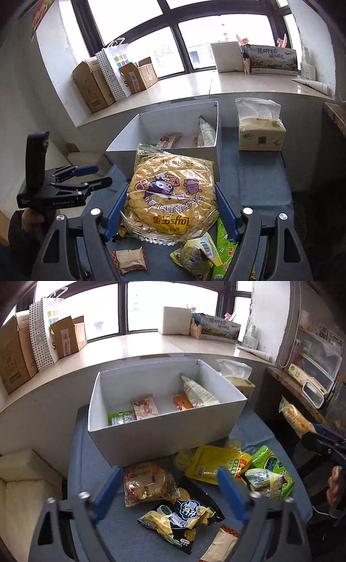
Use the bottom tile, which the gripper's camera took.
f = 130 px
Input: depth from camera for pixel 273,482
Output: Estimated at 6.7 inches.
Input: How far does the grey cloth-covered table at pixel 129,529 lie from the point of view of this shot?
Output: 6.8 inches.
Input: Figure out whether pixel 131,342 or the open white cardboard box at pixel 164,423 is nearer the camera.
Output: The open white cardboard box at pixel 164,423, by the look of it.
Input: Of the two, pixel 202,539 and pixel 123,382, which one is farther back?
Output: The farther one is pixel 123,382.
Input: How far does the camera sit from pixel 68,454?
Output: Looks like 19.6 inches.
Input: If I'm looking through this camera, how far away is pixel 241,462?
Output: Looks like 8.9 inches.
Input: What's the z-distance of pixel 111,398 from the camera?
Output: Maybe 13.4 inches.
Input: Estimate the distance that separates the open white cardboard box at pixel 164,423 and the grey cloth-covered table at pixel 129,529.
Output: Straight line: 7.5 inches.
